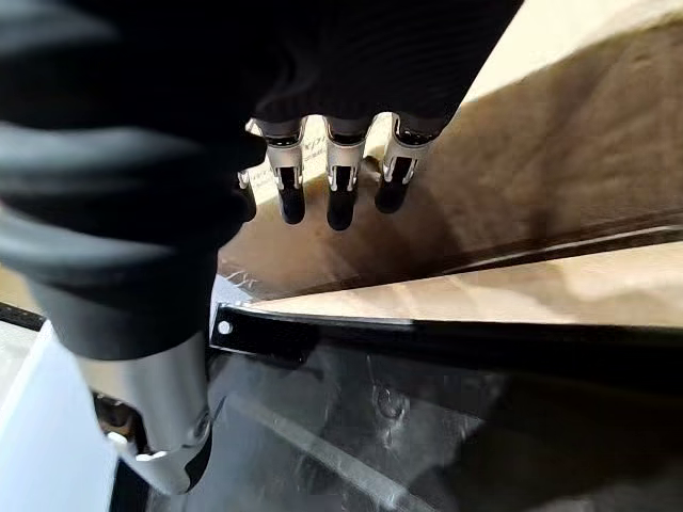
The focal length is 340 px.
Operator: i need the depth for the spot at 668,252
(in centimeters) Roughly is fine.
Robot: 13 cm
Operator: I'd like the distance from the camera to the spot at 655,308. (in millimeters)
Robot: 114 mm
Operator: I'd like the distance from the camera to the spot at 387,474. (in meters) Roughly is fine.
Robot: 0.15 m
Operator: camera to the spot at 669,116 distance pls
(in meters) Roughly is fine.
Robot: 0.11 m
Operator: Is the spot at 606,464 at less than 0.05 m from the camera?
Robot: no
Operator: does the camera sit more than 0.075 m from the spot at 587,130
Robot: yes
